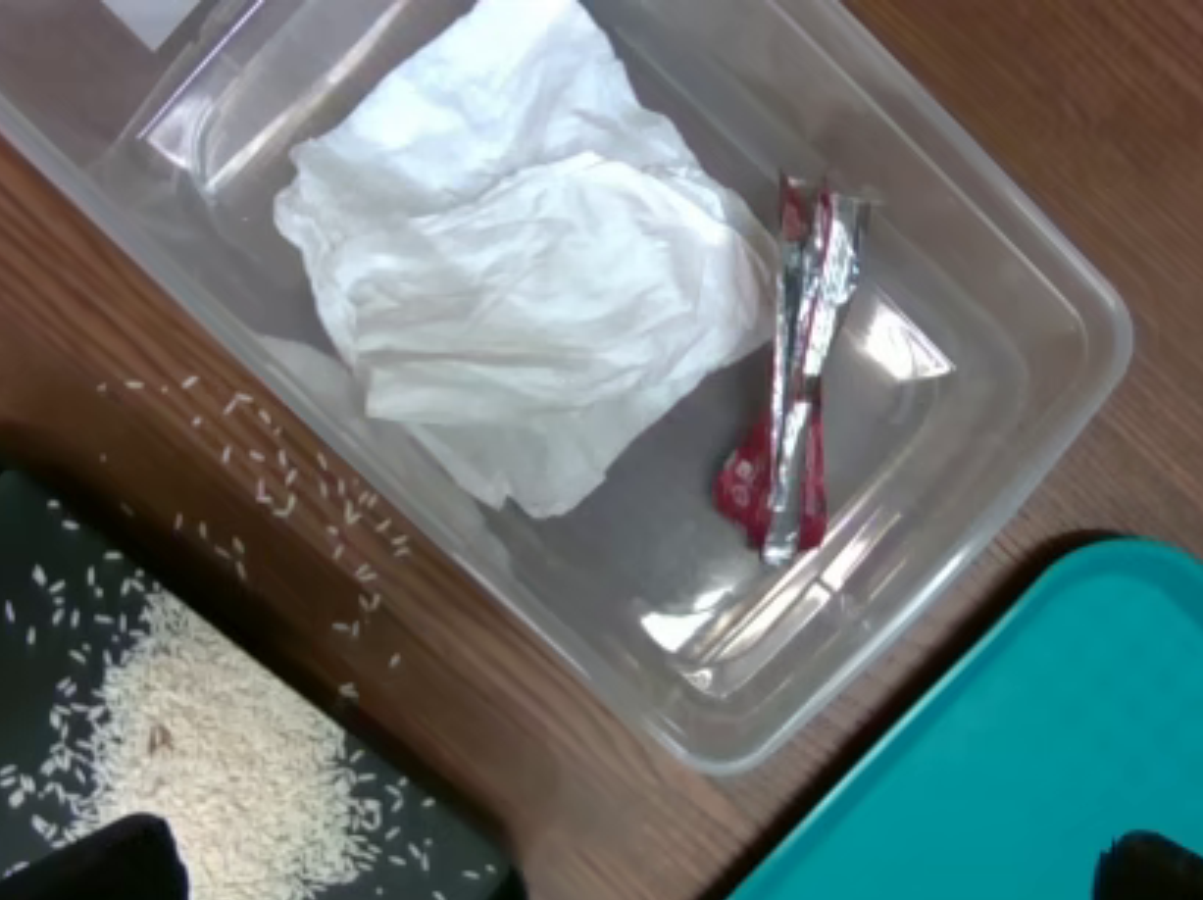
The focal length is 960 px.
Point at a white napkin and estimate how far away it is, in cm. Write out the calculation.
Location: (539, 266)
Opposite edges: (374, 88), (650, 422)
Apparent size = √((650 − 374)² + (422 − 88)²) = 433 px
Real size ≈ 15.6 cm
Depth = focal length × real size ÷ apparent size = 960 × 15.6 ÷ 433 = 34.6 cm
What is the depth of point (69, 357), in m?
0.36
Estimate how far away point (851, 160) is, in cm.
33.8
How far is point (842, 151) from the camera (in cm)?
33.7
